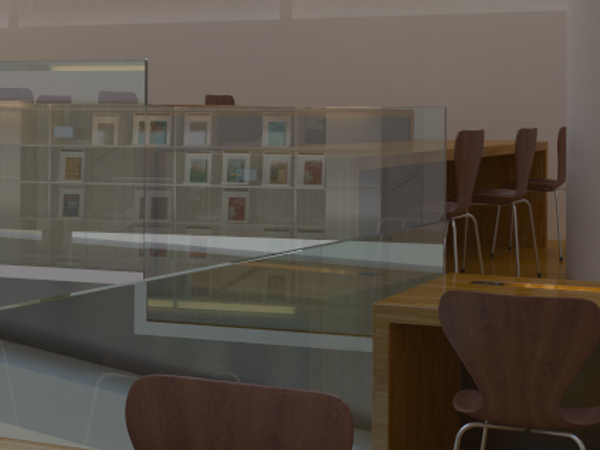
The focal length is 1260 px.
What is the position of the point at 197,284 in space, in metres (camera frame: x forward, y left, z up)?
(2.80, 0.23, -0.13)

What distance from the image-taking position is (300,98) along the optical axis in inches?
327

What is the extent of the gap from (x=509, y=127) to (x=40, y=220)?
389 cm

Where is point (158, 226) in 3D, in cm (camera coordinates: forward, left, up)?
(451, 51, 0)

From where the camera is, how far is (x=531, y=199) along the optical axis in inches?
285

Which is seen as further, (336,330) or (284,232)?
(284,232)

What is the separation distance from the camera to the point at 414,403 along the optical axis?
12.2ft

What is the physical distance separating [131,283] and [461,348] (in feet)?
3.04

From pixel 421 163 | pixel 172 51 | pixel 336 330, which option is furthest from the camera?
pixel 172 51

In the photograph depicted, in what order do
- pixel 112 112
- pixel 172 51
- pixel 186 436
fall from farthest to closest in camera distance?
pixel 172 51 → pixel 112 112 → pixel 186 436

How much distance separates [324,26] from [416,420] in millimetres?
4839

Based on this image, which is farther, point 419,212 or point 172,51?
point 172,51

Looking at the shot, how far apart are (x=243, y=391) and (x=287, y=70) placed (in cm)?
644

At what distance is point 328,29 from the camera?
8.18m

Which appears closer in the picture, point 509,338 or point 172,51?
point 509,338

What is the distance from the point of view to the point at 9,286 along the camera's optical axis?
4991mm

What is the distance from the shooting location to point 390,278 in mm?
3784

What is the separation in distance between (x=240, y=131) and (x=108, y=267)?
2.35 ft

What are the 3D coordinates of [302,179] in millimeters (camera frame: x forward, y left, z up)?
(4325, -9, 157)

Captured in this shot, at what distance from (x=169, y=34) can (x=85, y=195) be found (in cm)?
422

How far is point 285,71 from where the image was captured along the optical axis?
27.3 feet

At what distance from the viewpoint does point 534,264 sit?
21.1ft

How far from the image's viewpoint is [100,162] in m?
4.56
